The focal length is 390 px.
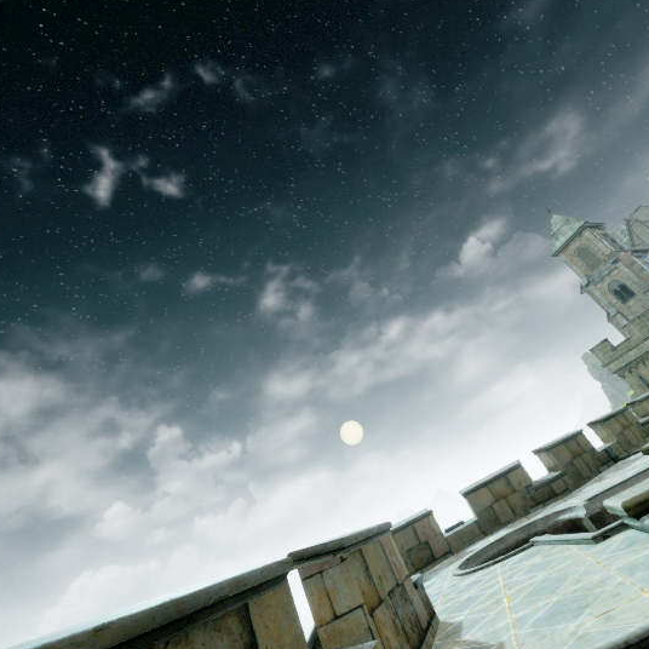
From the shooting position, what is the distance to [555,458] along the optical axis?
13.3m

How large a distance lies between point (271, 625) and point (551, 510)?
11.6 meters

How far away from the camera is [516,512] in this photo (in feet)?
43.2

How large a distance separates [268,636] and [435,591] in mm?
7672

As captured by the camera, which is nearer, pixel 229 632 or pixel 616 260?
pixel 229 632

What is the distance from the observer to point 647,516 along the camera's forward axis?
4.97m

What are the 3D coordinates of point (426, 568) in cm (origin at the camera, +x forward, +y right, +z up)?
(1268, 327, -767)

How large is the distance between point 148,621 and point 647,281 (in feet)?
186

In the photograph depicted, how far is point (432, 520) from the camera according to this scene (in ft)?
44.5

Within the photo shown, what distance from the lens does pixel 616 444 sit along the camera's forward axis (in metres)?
14.9

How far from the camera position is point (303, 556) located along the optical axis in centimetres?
432

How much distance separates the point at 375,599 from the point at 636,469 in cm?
1000

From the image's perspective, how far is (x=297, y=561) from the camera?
171 inches

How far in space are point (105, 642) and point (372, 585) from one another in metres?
3.55

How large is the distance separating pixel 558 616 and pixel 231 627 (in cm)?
349

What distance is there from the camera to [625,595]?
364 centimetres

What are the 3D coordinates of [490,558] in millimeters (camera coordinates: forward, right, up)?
(10508, 4413, -6132)

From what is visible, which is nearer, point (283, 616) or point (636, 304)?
point (283, 616)

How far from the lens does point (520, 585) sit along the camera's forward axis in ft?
18.7

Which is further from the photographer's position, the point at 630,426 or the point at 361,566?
the point at 630,426

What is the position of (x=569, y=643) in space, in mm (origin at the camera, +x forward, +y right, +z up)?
(3330, 2041, -2630)

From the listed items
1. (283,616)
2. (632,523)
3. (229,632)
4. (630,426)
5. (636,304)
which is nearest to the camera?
(229,632)

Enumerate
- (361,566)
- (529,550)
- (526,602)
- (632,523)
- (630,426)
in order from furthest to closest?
(630,426)
(529,550)
(632,523)
(526,602)
(361,566)
